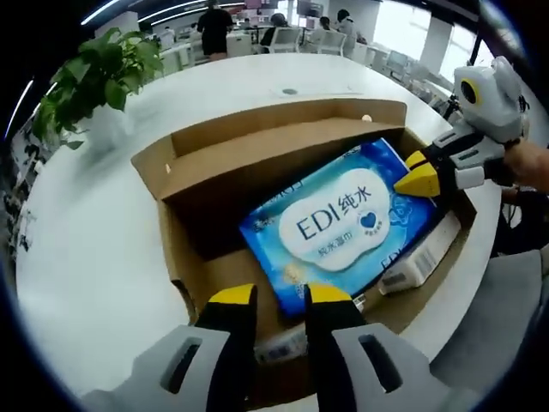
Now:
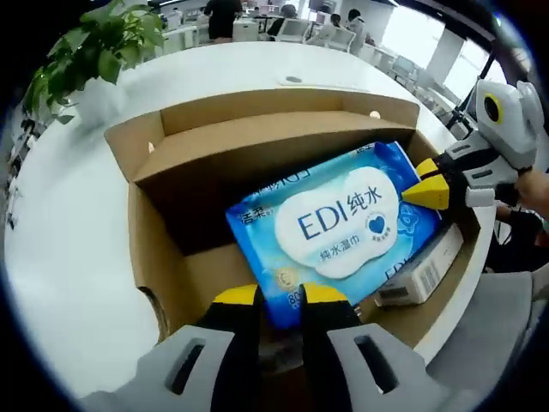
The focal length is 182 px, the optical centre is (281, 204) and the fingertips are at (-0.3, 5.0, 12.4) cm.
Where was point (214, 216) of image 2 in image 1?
[228, 224]
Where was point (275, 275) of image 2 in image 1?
[282, 271]
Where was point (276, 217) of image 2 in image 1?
[279, 224]
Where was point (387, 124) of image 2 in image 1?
[378, 126]
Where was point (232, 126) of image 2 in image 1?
[237, 144]
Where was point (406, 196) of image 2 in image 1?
[397, 187]
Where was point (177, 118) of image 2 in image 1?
[187, 141]
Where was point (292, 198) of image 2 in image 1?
[291, 206]
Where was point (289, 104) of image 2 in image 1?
[287, 117]
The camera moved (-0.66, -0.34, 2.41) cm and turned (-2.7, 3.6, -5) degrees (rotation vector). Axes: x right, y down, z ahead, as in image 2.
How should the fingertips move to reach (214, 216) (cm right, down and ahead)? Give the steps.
Same point in image 1: (228, 224)
Lens distortion: small
With the camera's turn undone = (228, 224) rotated by (2.7, -3.6, 5) degrees = (214, 210)
Disparity in y = 210 - 216 = -6 px, too small to triangulate
Depth by eye ≈ 14.0 cm
Right of the camera ≈ -5.4 cm
Down from the camera ≈ 1.0 cm
Offset = (right, down, depth) - fingertips = (-5.4, 1.0, 14.0) - (-0.3, 5.0, 12.4) = (-5.1, -4.0, 1.6) cm
If I closed now, would that point be between the fingertips? no
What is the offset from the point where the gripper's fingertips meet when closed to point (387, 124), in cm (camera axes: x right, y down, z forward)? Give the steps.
Same point in image 1: (378, 126)
Lens distortion: too large to triangulate
Depth by eye ≈ 17.1 cm
Right of the camera ≈ 12.4 cm
Down from the camera ≈ -9.4 cm
Offset = (right, down, depth) - fingertips = (12.4, -9.4, 17.1) - (-0.3, 5.0, 12.4) = (12.7, -14.4, 4.7) cm
If I closed now, would that point be between the fingertips? no
